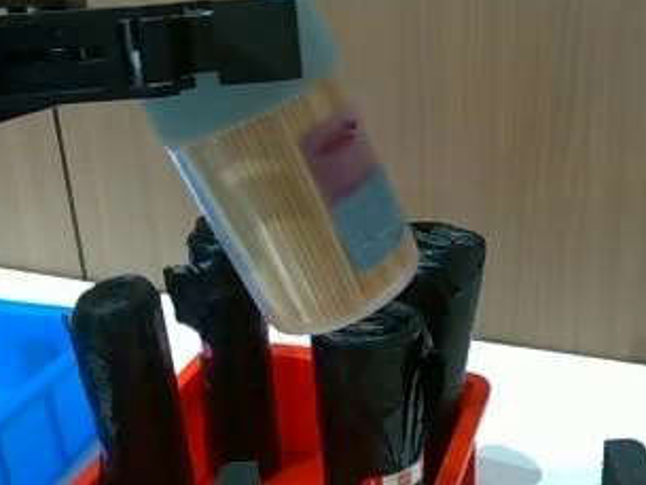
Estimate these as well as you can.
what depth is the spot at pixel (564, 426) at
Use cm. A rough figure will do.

54

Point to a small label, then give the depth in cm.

(337, 149), 21 cm

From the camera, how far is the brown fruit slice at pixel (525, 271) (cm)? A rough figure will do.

no brown fruit slice in this image

